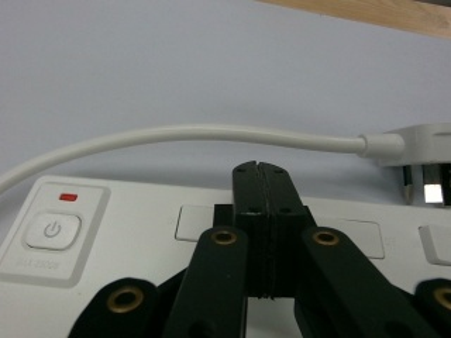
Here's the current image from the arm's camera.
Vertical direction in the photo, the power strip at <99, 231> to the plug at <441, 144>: up.
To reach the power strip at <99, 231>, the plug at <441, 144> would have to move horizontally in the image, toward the left.
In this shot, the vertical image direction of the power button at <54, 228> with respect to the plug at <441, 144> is down.
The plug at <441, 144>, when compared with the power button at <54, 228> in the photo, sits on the right.
